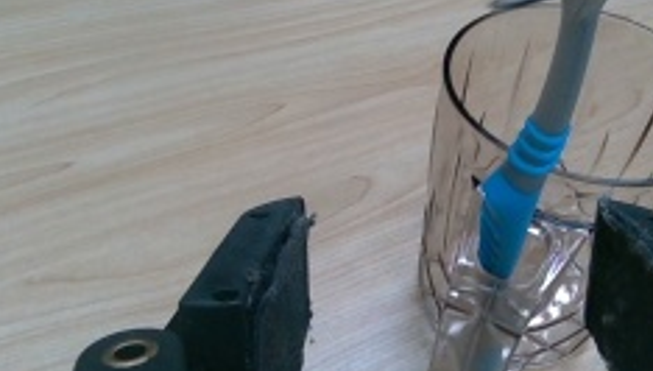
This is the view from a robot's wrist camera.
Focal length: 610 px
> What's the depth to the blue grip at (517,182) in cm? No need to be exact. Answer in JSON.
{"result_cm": 11}
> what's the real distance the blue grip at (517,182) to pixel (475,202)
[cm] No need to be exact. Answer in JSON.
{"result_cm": 5}
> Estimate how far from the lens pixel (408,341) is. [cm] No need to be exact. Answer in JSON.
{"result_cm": 22}
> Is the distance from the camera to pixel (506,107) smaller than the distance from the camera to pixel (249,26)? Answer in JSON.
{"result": true}
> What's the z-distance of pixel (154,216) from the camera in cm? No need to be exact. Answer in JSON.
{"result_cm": 26}
